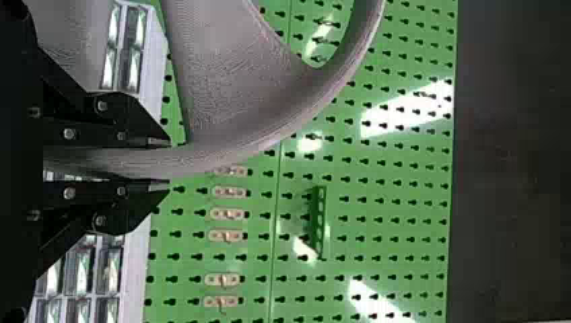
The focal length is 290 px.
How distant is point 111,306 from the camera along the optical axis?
478 millimetres

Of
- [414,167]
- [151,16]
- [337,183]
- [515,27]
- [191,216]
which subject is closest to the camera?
[151,16]

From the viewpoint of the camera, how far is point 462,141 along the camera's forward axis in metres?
0.905

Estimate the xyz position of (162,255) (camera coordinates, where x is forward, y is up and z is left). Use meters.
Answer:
(0.641, -0.201, 0.276)

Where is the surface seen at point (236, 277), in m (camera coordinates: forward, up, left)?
(0.671, -0.263, 0.117)

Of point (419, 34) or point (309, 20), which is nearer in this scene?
point (309, 20)

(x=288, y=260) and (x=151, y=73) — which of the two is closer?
(x=151, y=73)

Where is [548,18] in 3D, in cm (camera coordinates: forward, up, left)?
(99.4, 50.5, -90.3)

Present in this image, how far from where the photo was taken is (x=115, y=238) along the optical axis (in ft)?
1.565

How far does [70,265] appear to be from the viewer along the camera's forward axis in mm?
455

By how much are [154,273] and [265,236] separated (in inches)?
10.22

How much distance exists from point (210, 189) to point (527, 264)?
1.041 metres

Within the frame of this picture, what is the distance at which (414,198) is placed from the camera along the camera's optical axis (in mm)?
783

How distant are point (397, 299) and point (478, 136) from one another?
0.571 metres

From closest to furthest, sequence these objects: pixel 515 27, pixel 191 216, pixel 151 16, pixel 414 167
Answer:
1. pixel 151 16
2. pixel 191 216
3. pixel 414 167
4. pixel 515 27

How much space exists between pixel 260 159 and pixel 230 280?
0.947 ft

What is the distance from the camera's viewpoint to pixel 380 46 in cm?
77.9

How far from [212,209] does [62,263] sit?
0.285m

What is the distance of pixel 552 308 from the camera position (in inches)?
37.65

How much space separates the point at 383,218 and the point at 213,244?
0.432m

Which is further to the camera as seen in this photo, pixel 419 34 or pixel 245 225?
pixel 419 34

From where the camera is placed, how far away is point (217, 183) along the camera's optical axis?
0.672m

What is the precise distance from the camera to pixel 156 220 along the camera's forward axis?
25.23 inches
